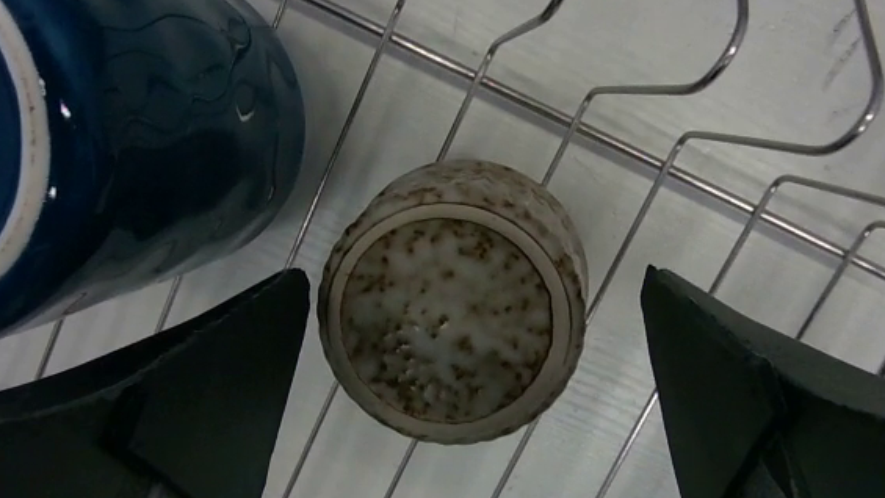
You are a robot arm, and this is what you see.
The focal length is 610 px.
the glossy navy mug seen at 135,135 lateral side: left
